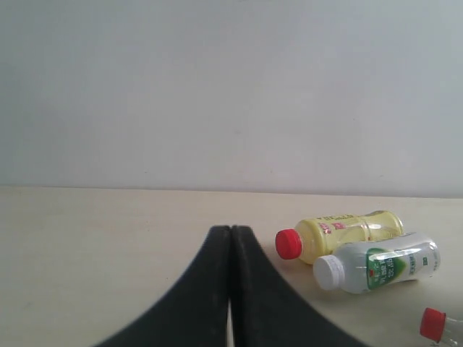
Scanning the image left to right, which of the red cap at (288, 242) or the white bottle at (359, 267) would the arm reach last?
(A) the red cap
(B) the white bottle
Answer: B
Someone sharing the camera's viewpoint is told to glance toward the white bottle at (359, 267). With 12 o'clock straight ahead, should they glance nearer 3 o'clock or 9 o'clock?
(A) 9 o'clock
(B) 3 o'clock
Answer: B
